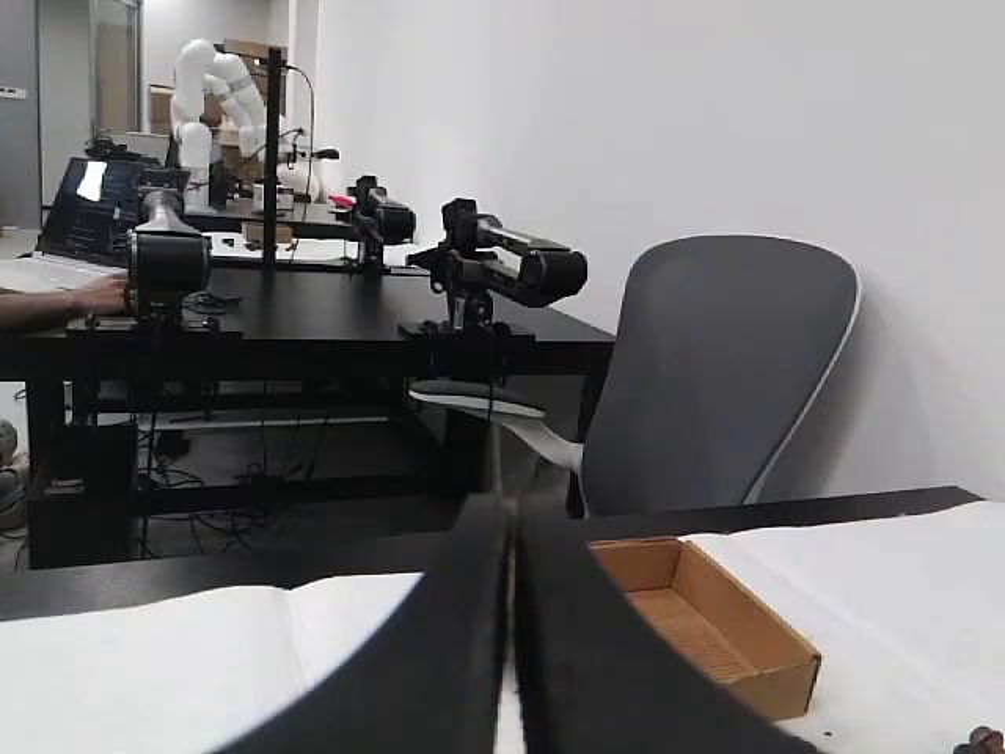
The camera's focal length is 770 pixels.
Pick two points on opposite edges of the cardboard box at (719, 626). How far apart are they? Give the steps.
True size ≈ 16.5 cm
Edge pixels: (622, 542), (808, 702)
Size in pixels = √((808 − 622)² + (702 − 542)²) = 245 px
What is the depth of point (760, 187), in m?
1.219
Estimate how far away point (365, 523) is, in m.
2.128
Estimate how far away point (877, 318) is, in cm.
102.9
